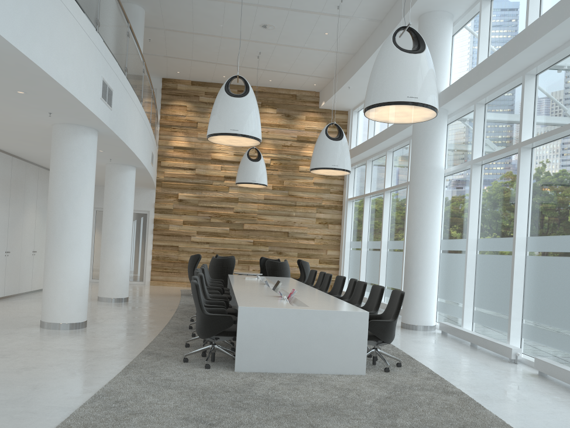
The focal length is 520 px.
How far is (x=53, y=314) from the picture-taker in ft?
25.4

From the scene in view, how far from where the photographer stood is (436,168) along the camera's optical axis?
10.0m

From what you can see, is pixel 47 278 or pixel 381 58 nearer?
pixel 381 58

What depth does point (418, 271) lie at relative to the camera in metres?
9.89

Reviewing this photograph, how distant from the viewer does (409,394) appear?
5108mm

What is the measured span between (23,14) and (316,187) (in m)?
12.9

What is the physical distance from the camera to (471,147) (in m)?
9.81

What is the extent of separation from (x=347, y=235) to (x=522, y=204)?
9.48m

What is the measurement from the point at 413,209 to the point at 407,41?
4.06 metres

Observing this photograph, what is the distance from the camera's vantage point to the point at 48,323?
7729mm

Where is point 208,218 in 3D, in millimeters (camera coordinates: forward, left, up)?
(16974, 2490, -141)

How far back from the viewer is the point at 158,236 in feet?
55.1

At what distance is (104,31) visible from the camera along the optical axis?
774cm

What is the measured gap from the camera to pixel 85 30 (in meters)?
6.74

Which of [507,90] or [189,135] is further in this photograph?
[189,135]

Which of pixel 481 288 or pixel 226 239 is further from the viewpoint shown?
pixel 226 239

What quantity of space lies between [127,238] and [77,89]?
574cm

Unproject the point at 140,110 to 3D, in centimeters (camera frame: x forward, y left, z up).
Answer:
(1068, 293, 207)

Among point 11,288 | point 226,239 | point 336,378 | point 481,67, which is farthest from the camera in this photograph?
point 226,239

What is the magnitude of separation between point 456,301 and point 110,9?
7782 mm

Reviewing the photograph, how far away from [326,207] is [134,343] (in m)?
11.0

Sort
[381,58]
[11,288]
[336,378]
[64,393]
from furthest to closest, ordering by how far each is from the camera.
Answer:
[11,288], [381,58], [336,378], [64,393]

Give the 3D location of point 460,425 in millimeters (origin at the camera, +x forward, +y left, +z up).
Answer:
(4221, -1467, -1766)
